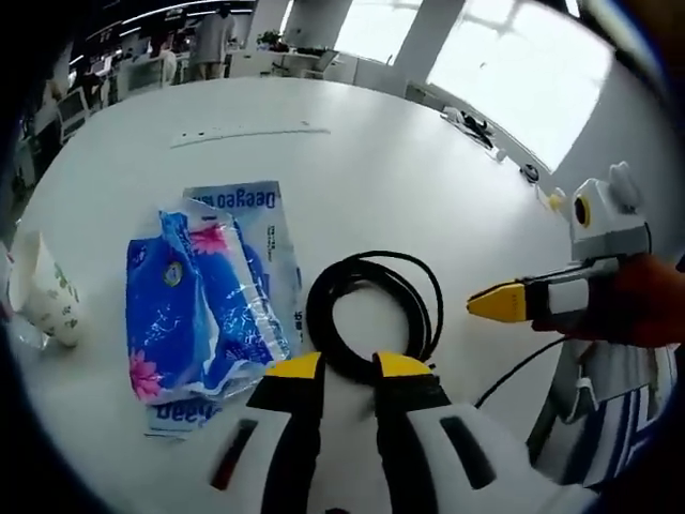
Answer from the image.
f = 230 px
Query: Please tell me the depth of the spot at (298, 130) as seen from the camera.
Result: Approx. 351 millimeters.
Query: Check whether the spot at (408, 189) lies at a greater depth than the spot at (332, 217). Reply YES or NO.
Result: YES.
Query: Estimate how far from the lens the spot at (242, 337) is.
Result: Approx. 122 millimeters.
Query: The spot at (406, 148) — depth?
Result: Approx. 449 millimeters.
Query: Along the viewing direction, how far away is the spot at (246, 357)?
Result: Approx. 114 millimeters.
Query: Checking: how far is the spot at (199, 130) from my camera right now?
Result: Approx. 281 millimeters.
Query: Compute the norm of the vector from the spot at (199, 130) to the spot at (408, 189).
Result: Approx. 369 millimeters.
